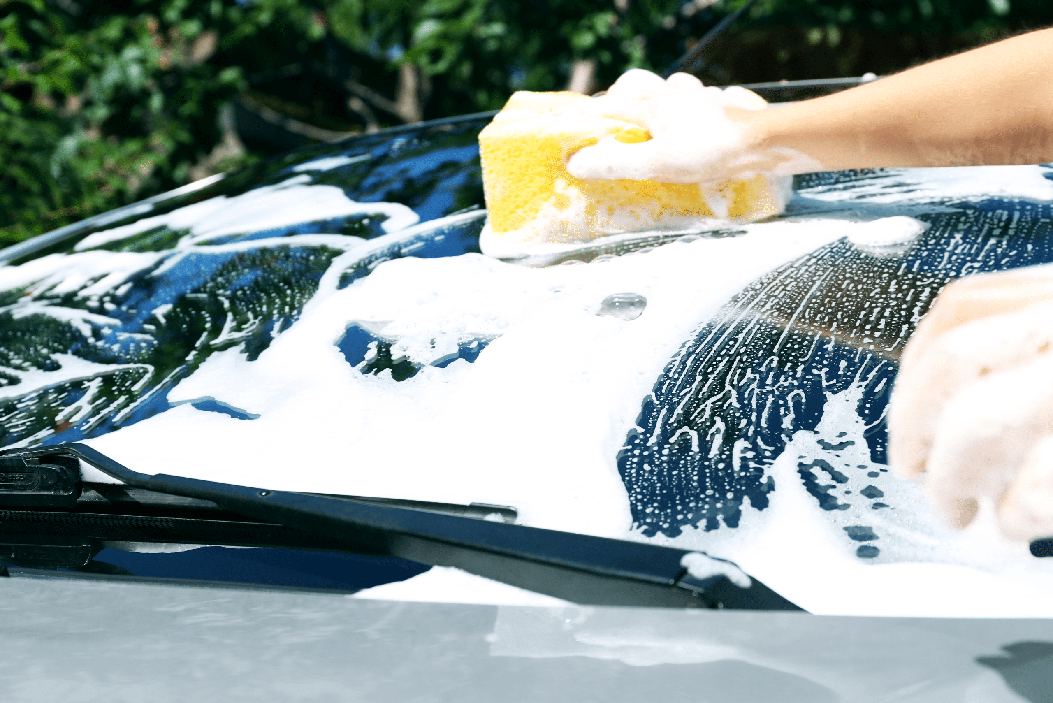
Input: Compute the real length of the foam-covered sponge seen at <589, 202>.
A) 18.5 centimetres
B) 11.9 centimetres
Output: A
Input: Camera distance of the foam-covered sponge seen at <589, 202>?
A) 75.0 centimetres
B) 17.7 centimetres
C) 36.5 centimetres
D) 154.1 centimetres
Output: A
